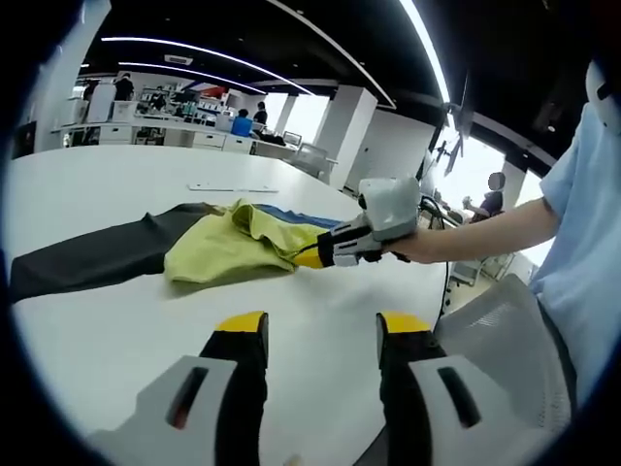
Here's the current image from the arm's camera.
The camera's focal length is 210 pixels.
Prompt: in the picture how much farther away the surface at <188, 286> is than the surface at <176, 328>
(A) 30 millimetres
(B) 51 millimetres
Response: B

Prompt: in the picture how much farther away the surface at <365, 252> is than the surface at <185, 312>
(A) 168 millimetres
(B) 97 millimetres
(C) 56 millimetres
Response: B

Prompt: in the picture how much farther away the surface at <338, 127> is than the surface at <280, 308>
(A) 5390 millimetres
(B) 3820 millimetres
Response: B

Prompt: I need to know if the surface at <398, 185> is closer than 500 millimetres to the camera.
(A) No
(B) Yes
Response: B

